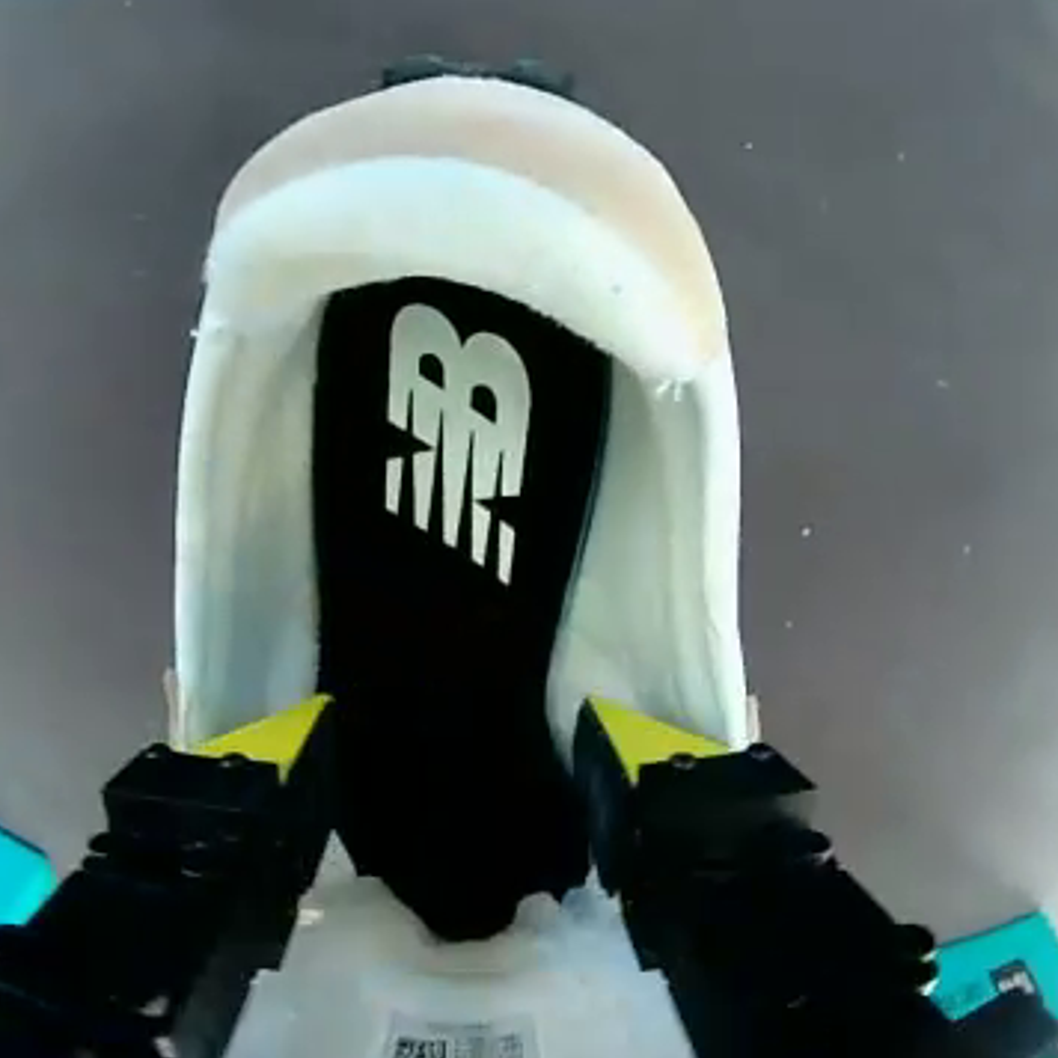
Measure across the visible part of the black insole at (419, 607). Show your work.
Real size: about 5.4 cm
Edges: (319, 602), (559, 616)
Apparent size = sqrt((559 - 319)^2 + (616 - 602)^2) = 240 px
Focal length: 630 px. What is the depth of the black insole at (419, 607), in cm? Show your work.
Distance = focal length * real size / apparent size = 630 * 5.4 / 240 = 14.2 cm
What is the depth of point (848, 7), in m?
0.127
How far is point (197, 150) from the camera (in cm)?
15.2
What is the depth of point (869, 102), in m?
0.136
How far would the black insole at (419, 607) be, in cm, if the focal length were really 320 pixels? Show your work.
Distance = focal length * real size / apparent size = 320 * 5.4 / 240 = 7.2 cm
